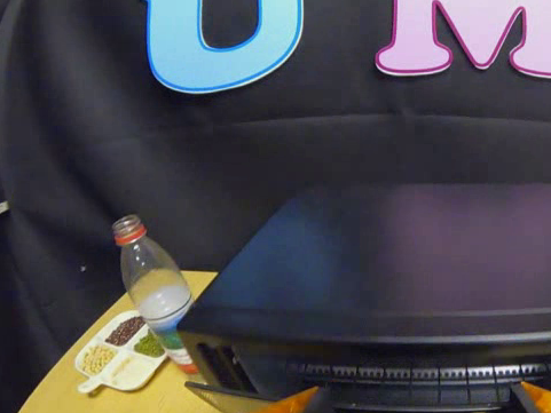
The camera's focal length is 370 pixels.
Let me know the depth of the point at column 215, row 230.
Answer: About 762 millimeters
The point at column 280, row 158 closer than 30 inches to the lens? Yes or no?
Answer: Yes
